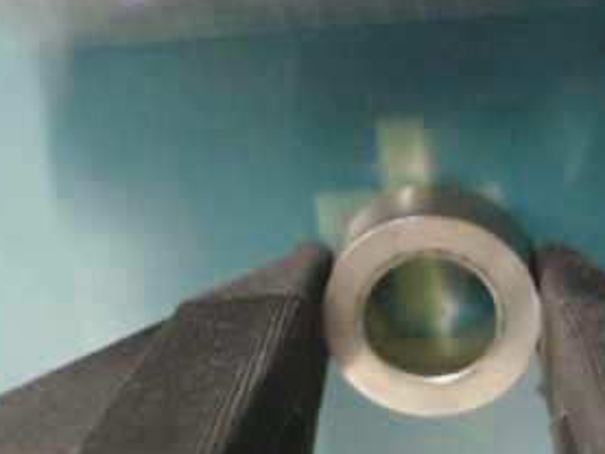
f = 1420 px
[INFO] true distance the spot at pixel x=276, y=437 to the spot at pixel x=241, y=84: 2.2 inches
[INFO] est. distance the spot at pixel x=422, y=44 to the spot at pixel x=514, y=437: 2.1 inches
[INFO] the spot at pixel x=239, y=369 z distance from camera: 4.5 inches
